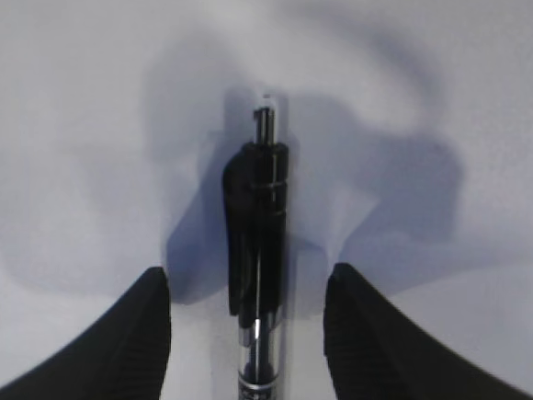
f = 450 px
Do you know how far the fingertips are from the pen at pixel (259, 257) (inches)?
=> approx 0.5 in
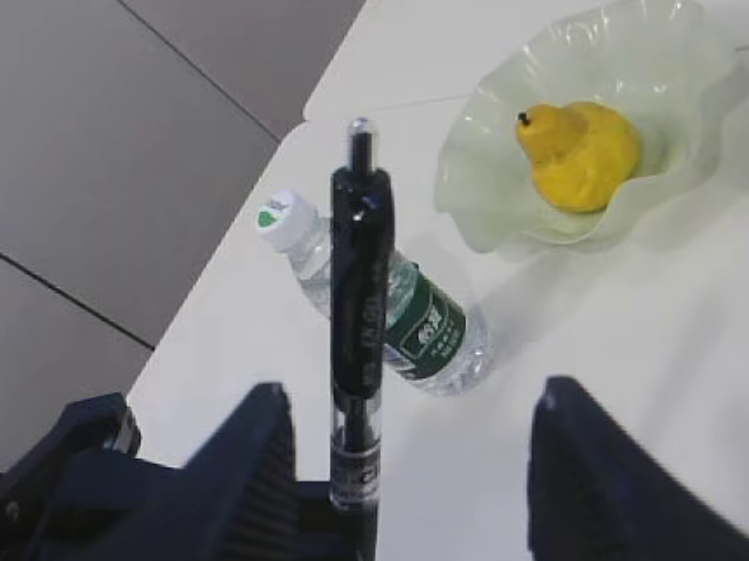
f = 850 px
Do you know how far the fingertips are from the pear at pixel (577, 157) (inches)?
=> approx 17.4 in
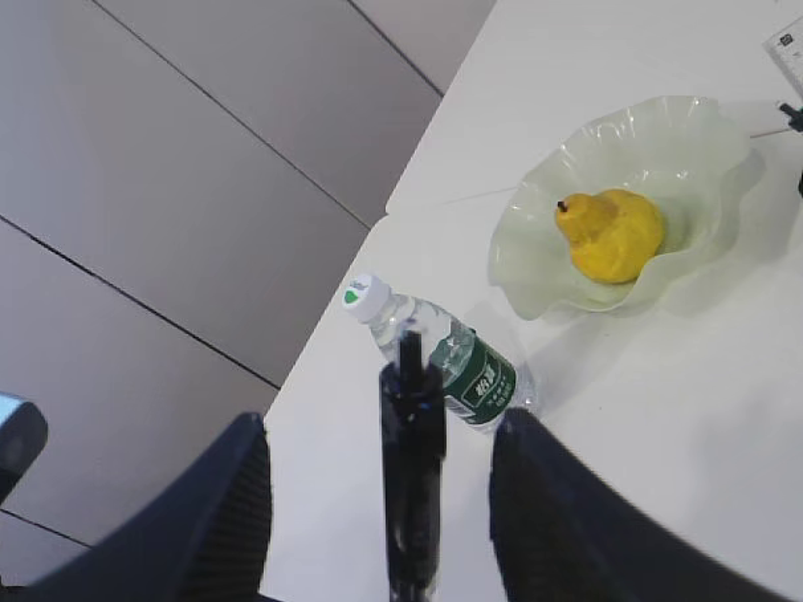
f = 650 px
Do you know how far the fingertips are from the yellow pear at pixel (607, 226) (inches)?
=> approx 16.4 in
